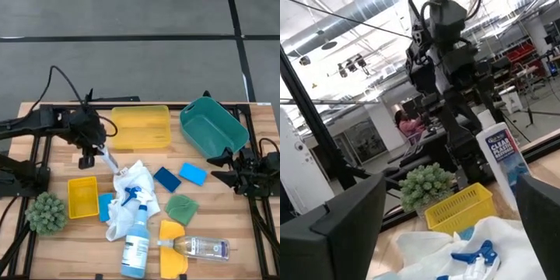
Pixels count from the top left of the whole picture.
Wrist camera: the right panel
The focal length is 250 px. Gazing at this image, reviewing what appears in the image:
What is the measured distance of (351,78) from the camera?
16.152 feet

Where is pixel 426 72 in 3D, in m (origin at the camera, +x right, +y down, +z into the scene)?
(0.020, -0.197, 0.743)

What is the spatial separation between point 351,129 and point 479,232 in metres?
4.770

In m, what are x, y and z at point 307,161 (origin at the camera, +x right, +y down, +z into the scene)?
(-1.623, 0.310, 3.709)

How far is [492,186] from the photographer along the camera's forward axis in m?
0.707

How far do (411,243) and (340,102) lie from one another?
4.790 m

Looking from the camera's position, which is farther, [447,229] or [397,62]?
[397,62]

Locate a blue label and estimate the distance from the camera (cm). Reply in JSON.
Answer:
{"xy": [502, 158], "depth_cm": 43.4}

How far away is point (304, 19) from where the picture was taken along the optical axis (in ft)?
11.563

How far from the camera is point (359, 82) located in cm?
494.4

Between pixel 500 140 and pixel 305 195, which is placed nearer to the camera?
pixel 500 140

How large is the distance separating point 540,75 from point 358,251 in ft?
18.099

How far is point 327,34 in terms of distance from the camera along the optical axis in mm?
3636

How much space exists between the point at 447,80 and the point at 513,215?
12.14 inches

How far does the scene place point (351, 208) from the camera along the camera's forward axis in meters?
0.074

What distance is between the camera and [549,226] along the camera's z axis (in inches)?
3.16

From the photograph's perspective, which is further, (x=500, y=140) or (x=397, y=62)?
(x=397, y=62)

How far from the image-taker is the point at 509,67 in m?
0.477
